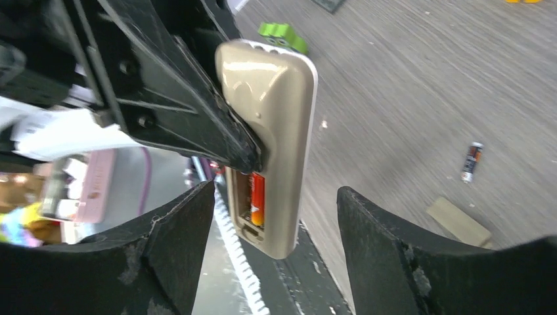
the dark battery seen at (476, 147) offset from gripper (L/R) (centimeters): 20.4 to the right
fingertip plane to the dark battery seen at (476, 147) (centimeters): 11.0
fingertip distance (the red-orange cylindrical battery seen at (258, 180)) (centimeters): 1.1
